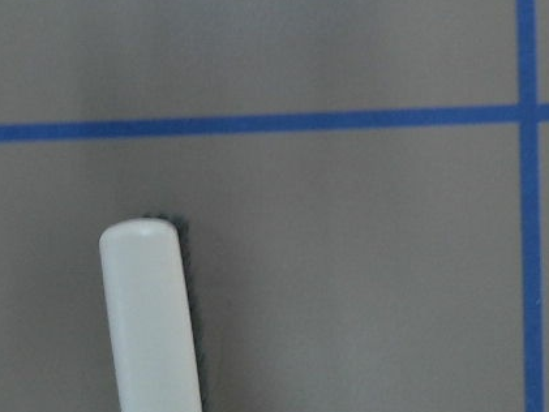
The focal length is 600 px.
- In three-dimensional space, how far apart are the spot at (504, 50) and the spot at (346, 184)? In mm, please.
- 108 millimetres
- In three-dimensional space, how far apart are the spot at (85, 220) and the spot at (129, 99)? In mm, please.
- 72 millimetres
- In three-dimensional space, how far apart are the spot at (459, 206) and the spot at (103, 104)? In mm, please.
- 201 millimetres
